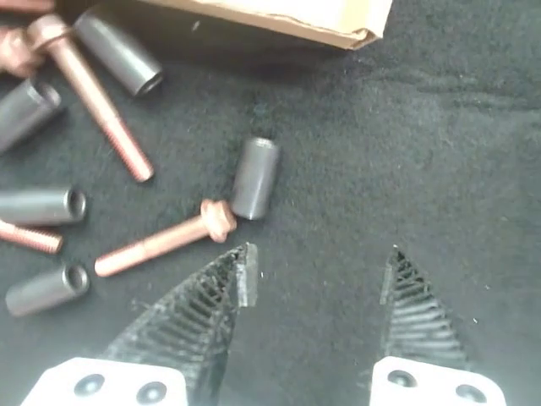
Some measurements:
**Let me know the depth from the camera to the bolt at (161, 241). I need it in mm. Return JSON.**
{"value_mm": 185}

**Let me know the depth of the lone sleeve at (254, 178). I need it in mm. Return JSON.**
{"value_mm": 176}

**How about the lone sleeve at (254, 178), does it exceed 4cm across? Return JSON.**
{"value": false}

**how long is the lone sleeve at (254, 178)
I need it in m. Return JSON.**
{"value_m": 0.039}

